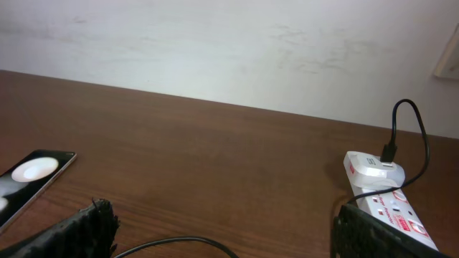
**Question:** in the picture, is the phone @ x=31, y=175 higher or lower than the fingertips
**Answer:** higher

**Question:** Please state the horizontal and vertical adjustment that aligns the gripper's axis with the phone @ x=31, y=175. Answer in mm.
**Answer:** 286 mm to the left / 130 mm down

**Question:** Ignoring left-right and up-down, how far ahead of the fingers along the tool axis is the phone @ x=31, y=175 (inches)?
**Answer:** 7.9 in

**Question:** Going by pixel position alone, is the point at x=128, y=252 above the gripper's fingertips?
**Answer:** no

